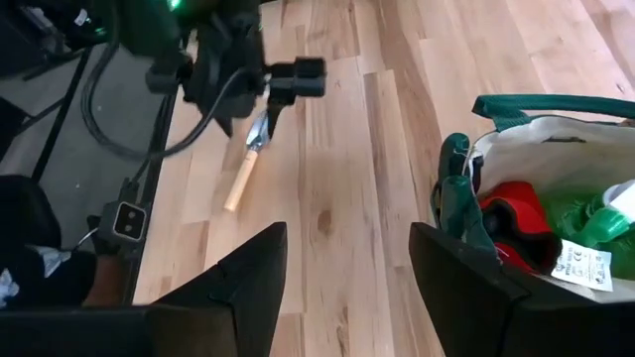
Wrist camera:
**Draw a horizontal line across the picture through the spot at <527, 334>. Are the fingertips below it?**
No.

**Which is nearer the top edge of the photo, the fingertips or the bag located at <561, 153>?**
The bag located at <561, 153> is nearer the top of the photo than the fingertips.

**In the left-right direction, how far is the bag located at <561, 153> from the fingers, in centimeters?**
17.9 cm right to line up with the bag located at <561, 153>.

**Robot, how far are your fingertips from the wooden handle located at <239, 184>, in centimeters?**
Approximately 33.1 cm.

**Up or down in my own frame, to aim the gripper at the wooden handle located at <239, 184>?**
To aim directly at the wooden handle located at <239, 184>, the end effector must shift, in its own frame, down.

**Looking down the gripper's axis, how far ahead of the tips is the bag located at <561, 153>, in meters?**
0.151 m or so.

